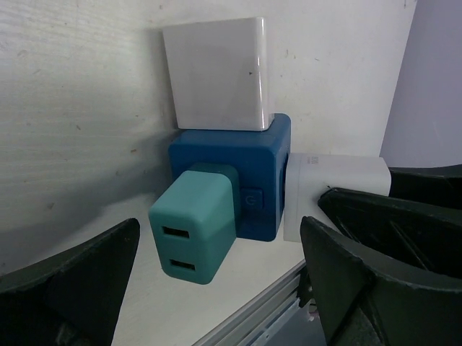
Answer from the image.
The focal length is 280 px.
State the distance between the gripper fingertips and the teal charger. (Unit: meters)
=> 0.038 metres.
